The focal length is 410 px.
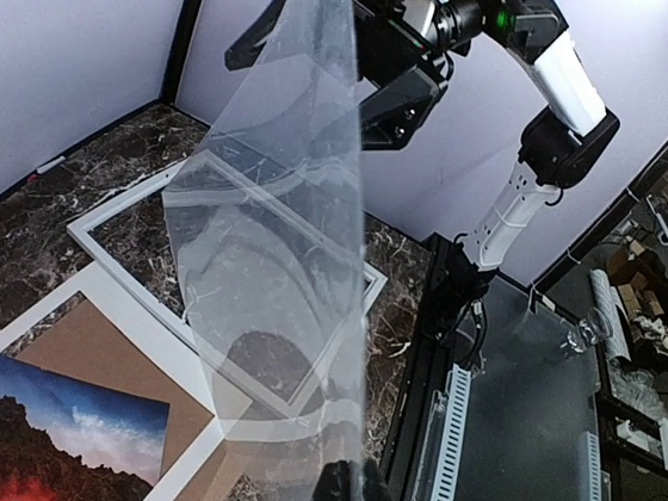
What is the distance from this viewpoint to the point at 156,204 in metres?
0.65

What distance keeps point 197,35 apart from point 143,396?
2.530 ft

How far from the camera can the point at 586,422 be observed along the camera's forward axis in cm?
70.6

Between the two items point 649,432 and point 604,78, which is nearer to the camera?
point 604,78

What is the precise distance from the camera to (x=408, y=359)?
0.65m

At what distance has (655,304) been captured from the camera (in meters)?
2.93

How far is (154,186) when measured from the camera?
2.200 feet

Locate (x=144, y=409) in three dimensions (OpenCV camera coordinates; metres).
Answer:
(-0.225, 0.187, 0.426)

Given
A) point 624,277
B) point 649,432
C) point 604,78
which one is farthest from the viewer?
point 624,277

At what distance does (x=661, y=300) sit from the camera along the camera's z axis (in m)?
2.97

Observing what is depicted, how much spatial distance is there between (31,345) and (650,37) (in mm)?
1096

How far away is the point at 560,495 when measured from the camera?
556 mm

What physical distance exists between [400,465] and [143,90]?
0.90 meters

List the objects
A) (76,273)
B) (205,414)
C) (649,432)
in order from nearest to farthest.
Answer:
(205,414) → (76,273) → (649,432)

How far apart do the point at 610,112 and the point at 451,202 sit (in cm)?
47.2

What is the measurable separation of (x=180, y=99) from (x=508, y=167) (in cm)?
78.2

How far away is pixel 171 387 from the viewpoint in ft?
1.51

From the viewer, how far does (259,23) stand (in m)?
0.24

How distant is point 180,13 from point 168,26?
1.59 inches

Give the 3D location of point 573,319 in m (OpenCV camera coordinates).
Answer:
(0.632, 0.179, 0.946)

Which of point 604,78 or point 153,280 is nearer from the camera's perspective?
point 153,280

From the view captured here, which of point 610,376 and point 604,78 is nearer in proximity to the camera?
point 604,78

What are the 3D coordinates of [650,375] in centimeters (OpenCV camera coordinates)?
(239.3, 92.9, 234.7)
